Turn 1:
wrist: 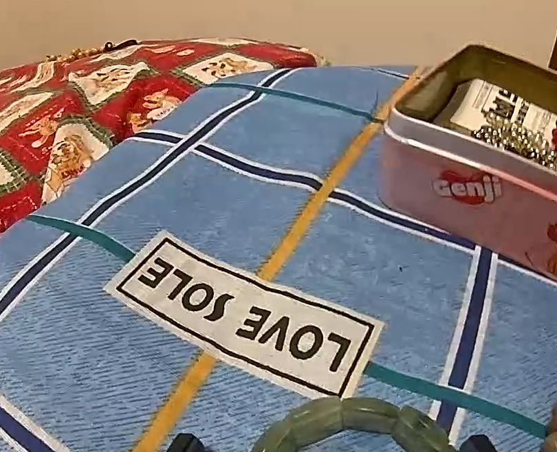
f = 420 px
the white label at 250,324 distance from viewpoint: 14.2 cm
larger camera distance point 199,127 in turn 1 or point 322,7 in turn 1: Point 322,7 in turn 1
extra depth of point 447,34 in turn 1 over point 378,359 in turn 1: 97.2 cm
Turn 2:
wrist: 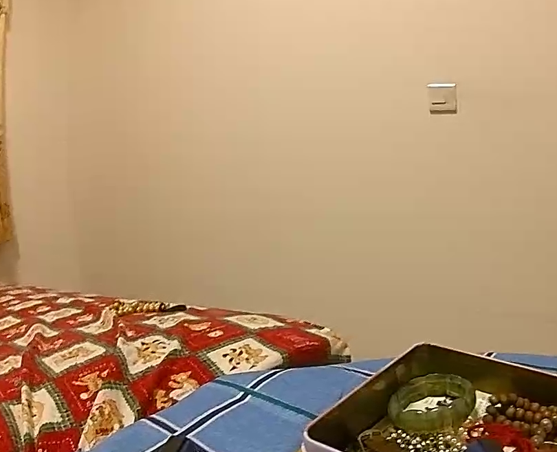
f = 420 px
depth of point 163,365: 40.8 cm
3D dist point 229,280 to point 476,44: 124.7 cm
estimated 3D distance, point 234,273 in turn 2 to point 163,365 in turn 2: 125.4 cm
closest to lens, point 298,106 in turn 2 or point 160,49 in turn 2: Point 298,106 in turn 2
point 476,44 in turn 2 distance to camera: 111.8 cm
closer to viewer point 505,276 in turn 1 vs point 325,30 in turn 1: Point 505,276 in turn 1
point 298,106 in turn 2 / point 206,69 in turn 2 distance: 45.7 cm
